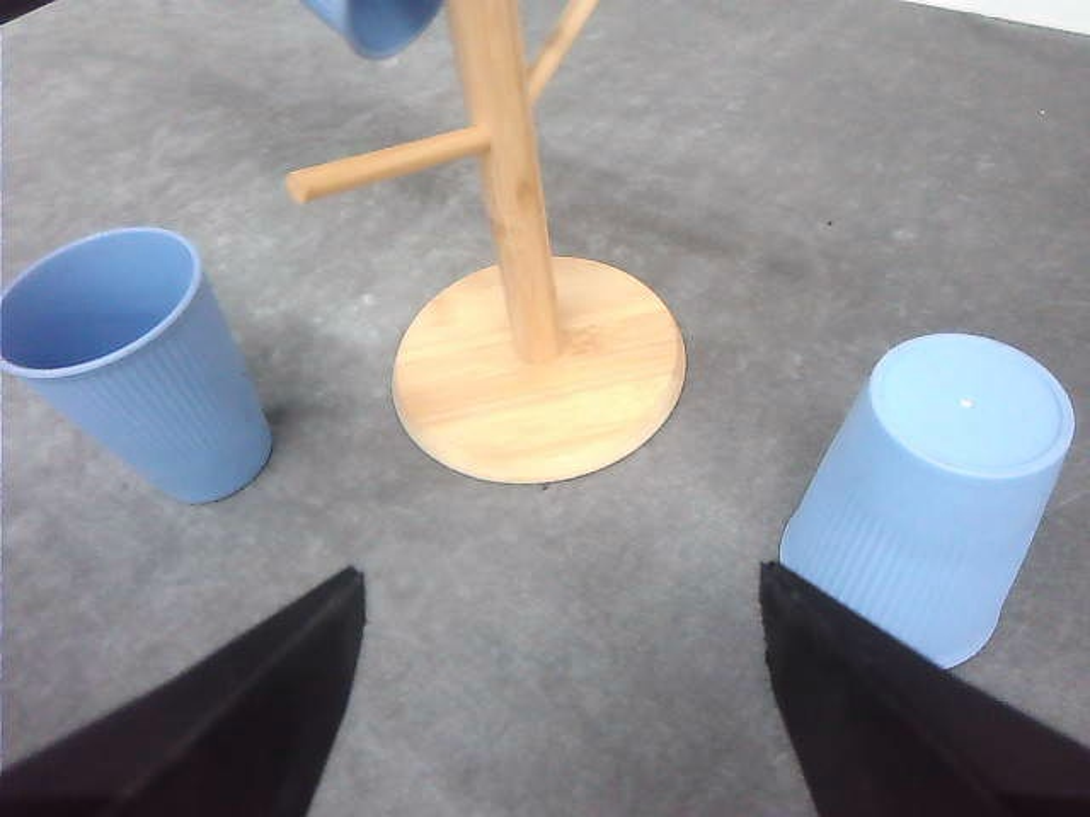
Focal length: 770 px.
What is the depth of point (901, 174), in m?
0.477
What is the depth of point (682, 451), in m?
0.360
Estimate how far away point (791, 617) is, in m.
0.107
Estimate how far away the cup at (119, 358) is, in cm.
33.0
